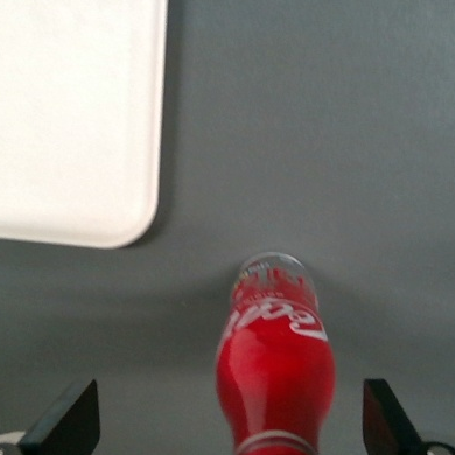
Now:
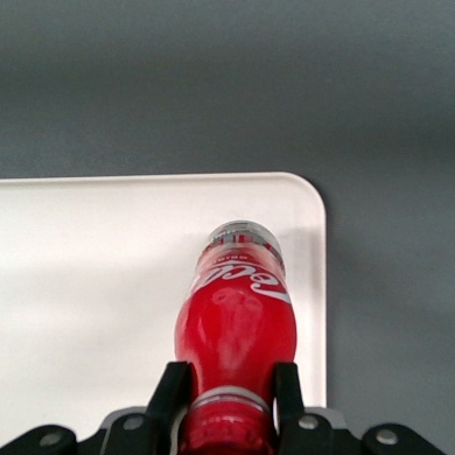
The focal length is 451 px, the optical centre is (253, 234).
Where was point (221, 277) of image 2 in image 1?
moved
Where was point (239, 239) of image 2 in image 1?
moved
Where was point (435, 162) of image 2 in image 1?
out of view
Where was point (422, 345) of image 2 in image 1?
[301, 57]
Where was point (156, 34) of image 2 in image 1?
out of view
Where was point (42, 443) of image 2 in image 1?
on the gripper
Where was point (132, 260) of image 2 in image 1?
out of view
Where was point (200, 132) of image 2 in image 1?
out of view
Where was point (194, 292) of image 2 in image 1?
moved
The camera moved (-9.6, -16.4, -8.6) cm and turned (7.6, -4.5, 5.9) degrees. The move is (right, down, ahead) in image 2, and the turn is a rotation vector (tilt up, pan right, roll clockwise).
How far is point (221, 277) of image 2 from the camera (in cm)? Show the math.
In image 1: it moved, so can't triangulate
Depth ≈ 18.0 cm
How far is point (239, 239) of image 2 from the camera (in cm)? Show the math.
In image 1: it moved, so can't triangulate
Depth ≈ 23.5 cm
